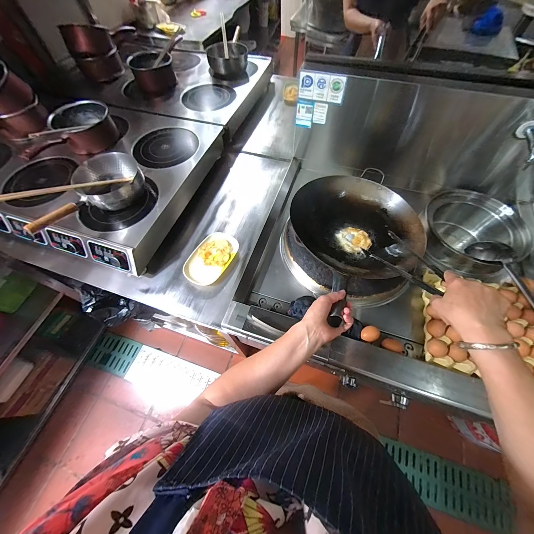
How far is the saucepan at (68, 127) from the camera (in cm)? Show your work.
Opposite edges: (28, 141), (112, 117)
True size ≈ 36.4 cm
Apparent size = √((112 − 28)² + (141 − 117)²) = 87 px
Focal length ≈ 230 px
Depth = focal length × true size ÷ apparent size = 230 × 36.4 ÷ 87 = 96.2 cm
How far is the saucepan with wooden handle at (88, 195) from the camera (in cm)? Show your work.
Opposite edges: (24, 226), (139, 194)
True size ≈ 42.4 cm
Apparent size = √((139 − 24)² + (226 − 194)²) = 119 px
Depth = focal length × true size ÷ apparent size = 230 × 42.4 ÷ 119 = 81.9 cm
